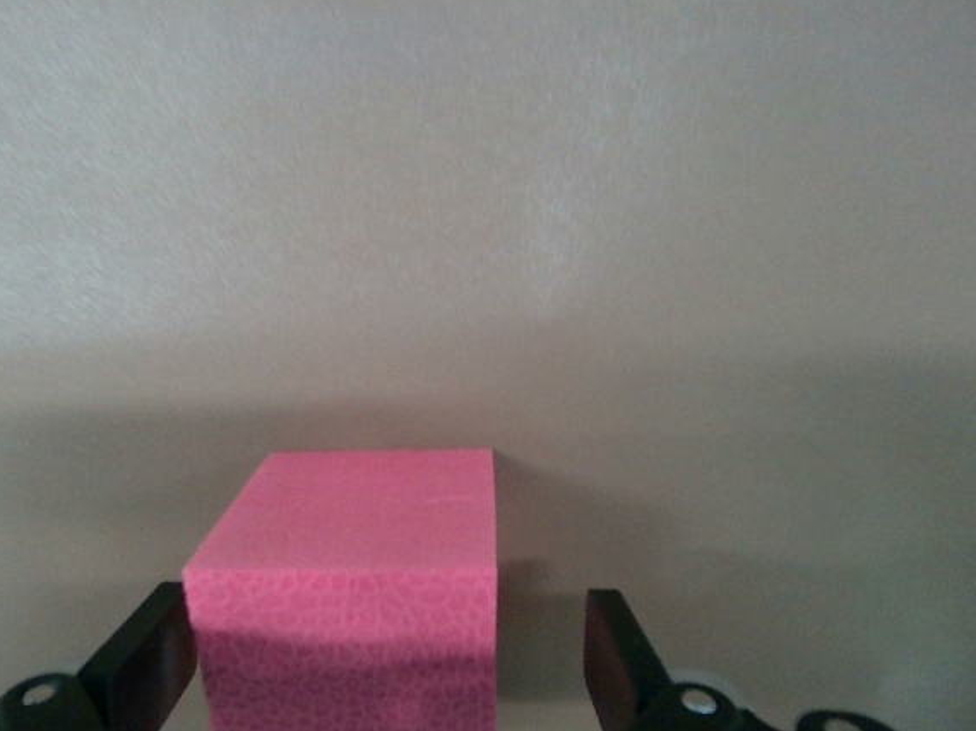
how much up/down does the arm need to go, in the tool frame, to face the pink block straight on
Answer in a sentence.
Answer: Move 0.025 m up.
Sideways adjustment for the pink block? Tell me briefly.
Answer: For the pink block: 0.007 m to the left.
